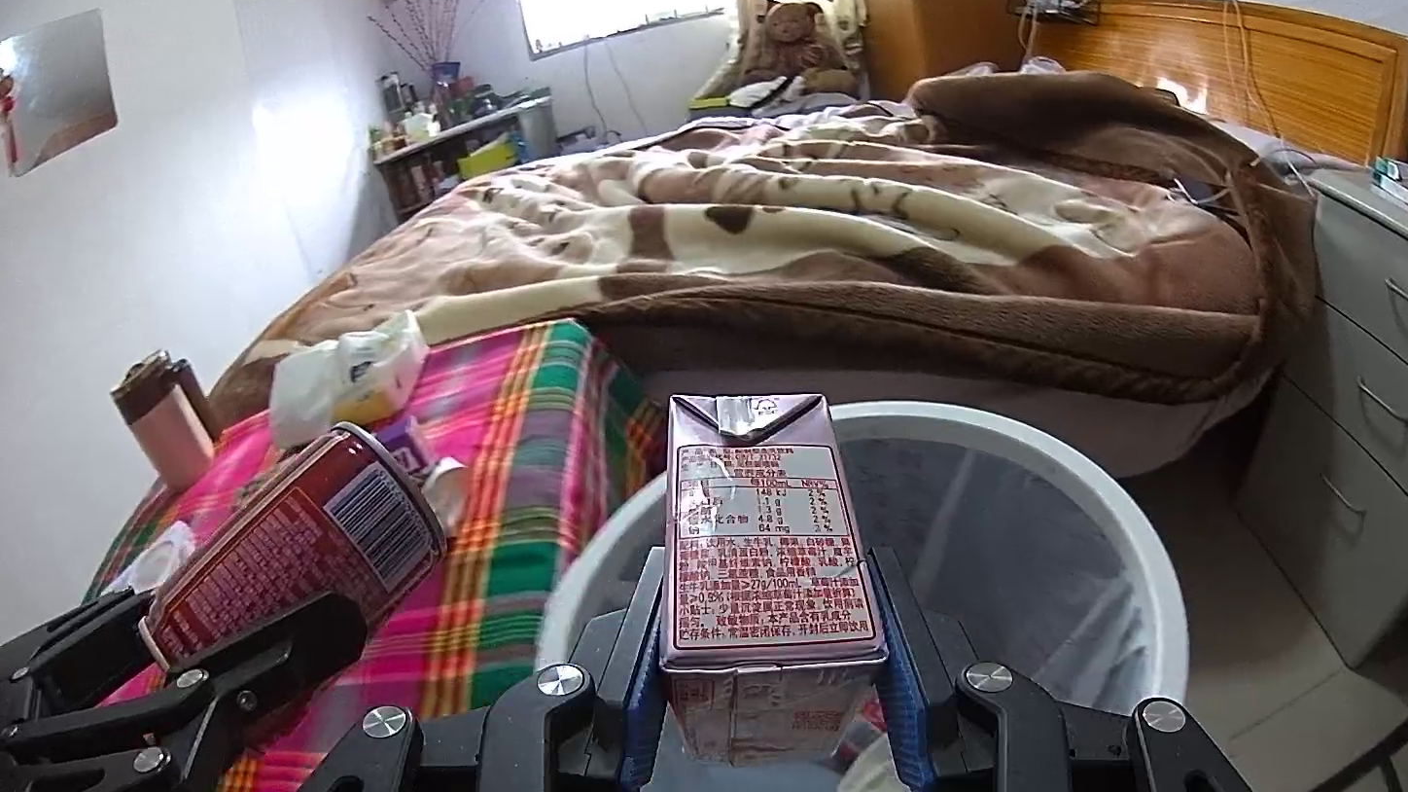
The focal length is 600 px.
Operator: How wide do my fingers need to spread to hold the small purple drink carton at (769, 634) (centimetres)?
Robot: 3.3 centimetres
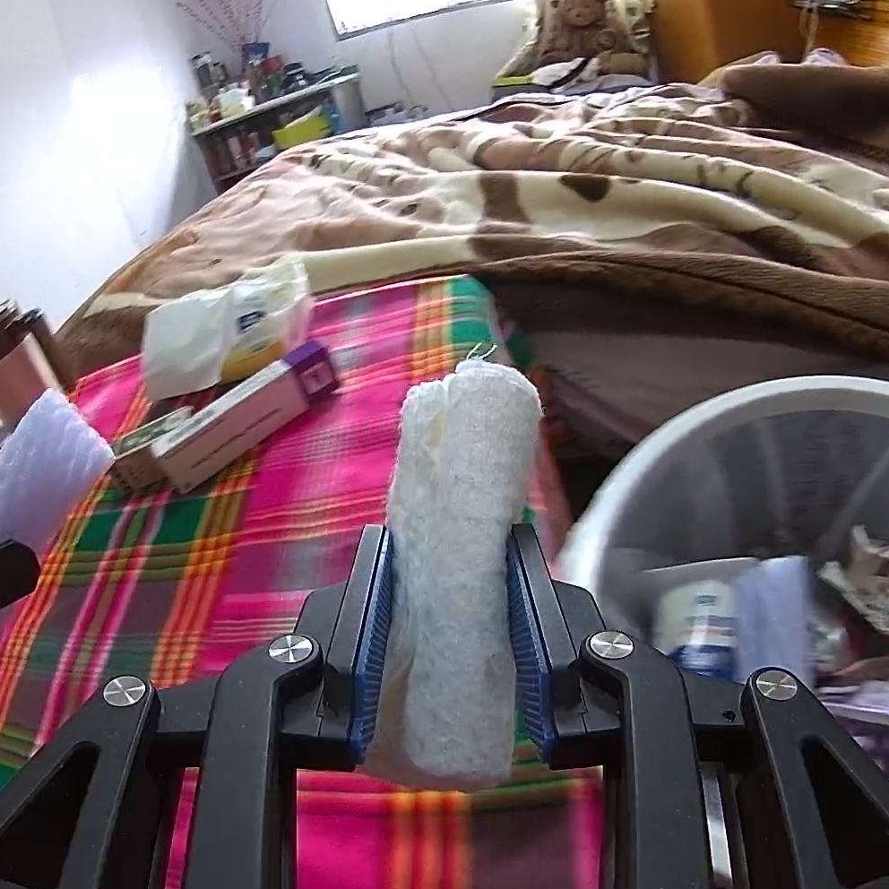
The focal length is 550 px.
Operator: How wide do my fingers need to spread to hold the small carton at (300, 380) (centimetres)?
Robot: 3.8 centimetres
